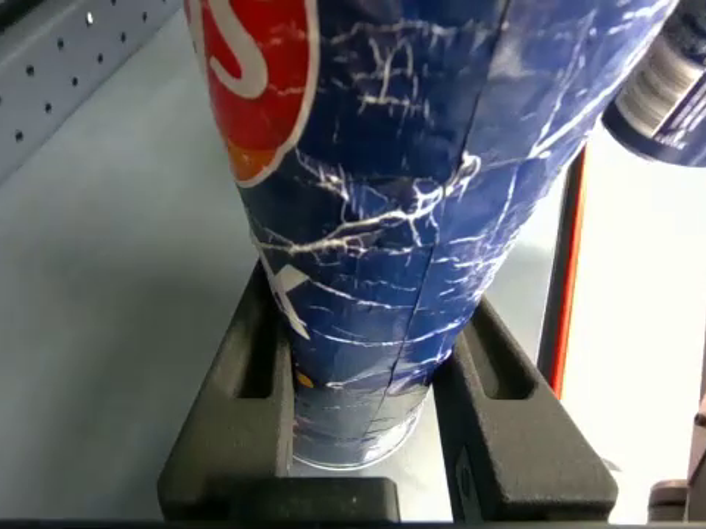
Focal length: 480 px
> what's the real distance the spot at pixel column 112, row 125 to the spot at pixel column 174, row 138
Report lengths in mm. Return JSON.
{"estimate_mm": 40}
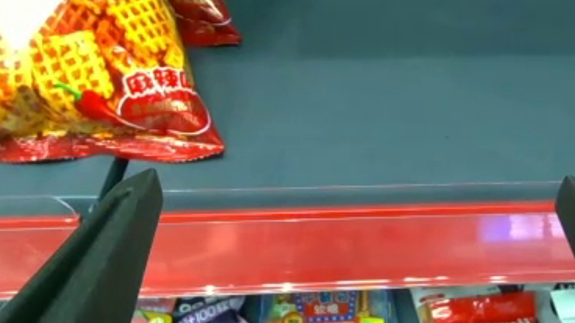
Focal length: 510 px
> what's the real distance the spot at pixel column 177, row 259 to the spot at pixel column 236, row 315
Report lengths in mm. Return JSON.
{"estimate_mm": 403}
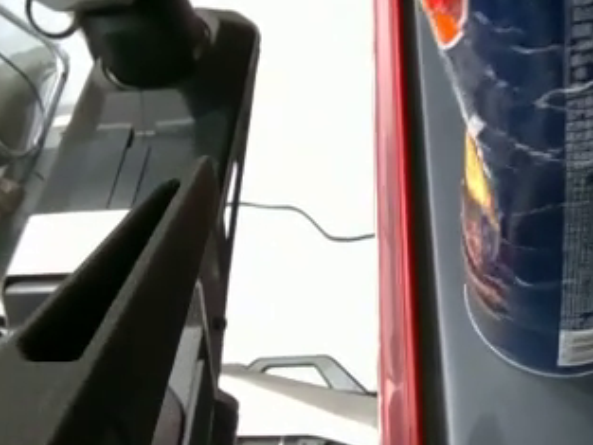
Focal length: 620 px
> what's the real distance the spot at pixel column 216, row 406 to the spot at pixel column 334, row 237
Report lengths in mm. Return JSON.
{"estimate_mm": 871}
